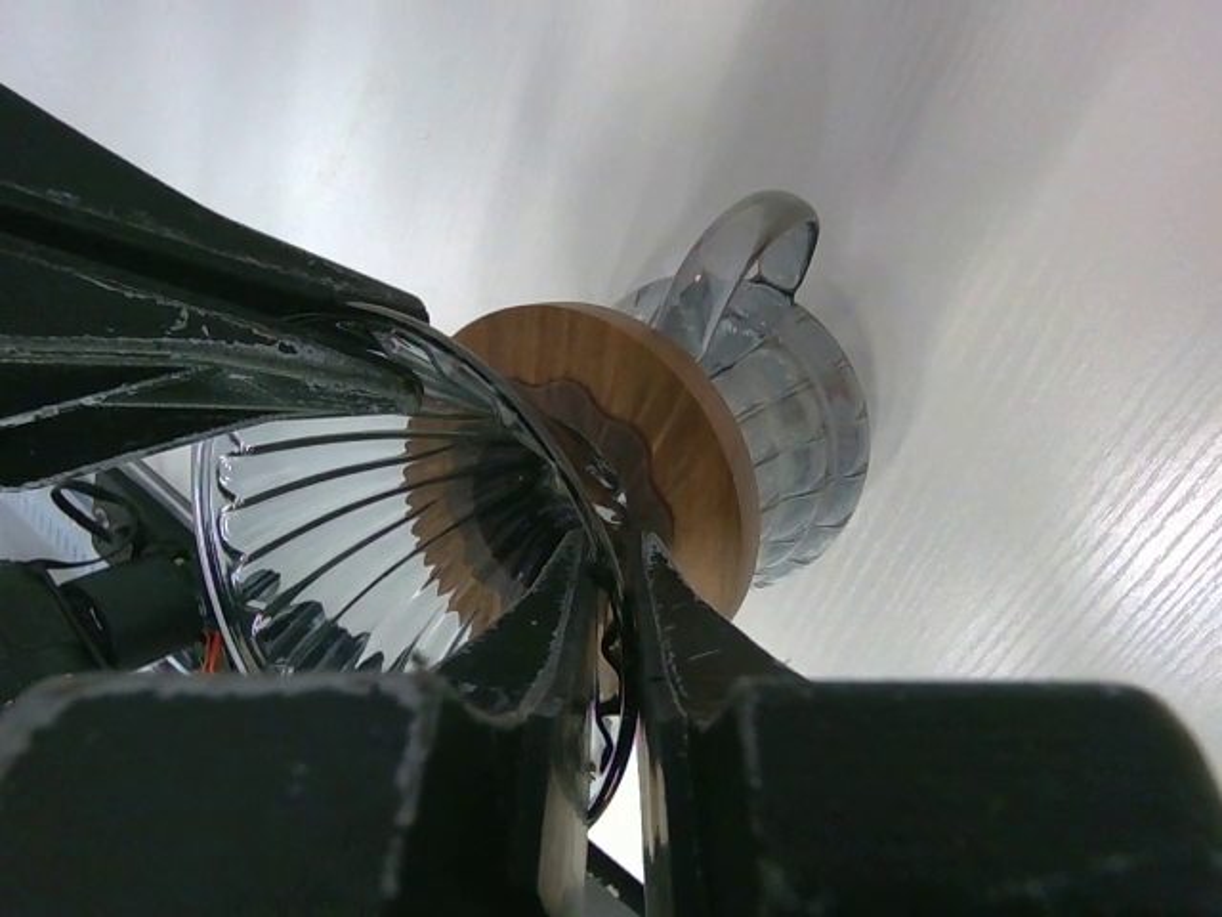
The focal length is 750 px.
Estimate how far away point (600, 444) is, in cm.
16.6
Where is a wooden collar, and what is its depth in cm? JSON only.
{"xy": [669, 430], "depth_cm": 16.0}
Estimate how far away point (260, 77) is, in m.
0.343
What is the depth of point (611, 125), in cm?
26.4
